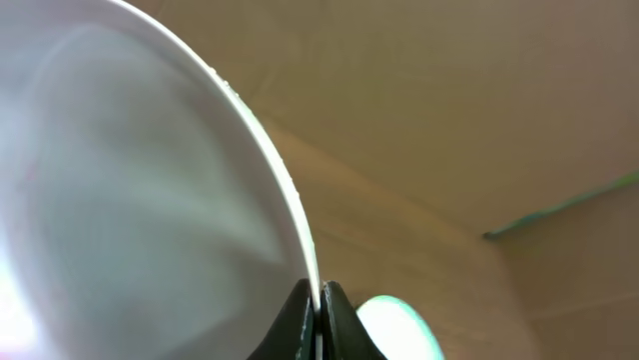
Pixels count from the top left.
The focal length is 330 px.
**Question:** Can you tell me whether the point at 182,180 or the point at 573,189 is closer to the camera?
**Answer:** the point at 182,180

**Question:** Distance of the point at 500,80 from the lens in m?
**Answer:** 0.454 m

**Question:** Is the point at 35,158 nearer the camera than the point at 279,135 is? (yes/no)
**Answer:** yes

**Question:** is the point at 594,49 closer than 0.2 m to the camera
(yes/no)
**Answer:** no

**Question:** How far is the point at 594,339 from where the picture was taken in m?
**Answer:** 0.597 m

**Question:** Measure how far the point at 594,49 and the point at 594,339 are from each other. (in m)
**Answer:** 0.522 m

